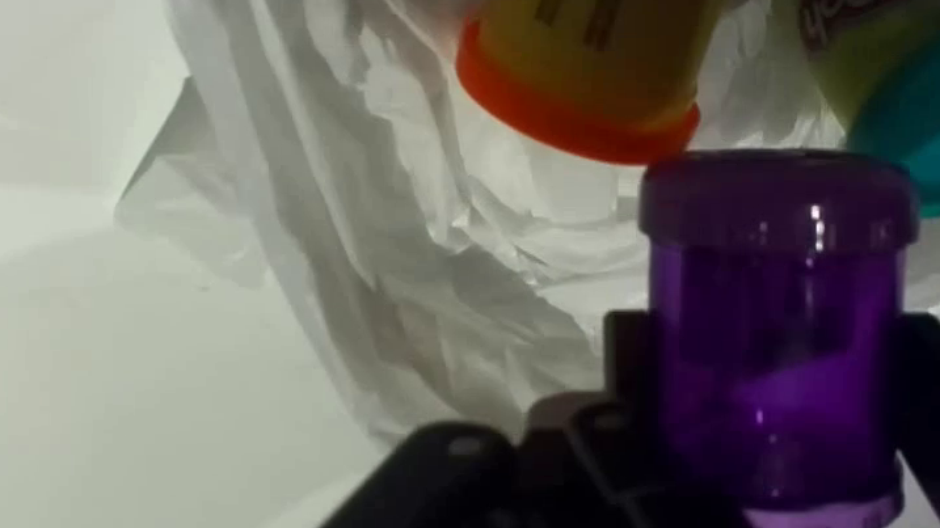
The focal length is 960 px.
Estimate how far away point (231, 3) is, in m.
0.146
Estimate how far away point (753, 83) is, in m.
0.235
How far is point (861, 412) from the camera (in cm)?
14.1
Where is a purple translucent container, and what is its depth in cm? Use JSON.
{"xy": [779, 229], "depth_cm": 13.4}
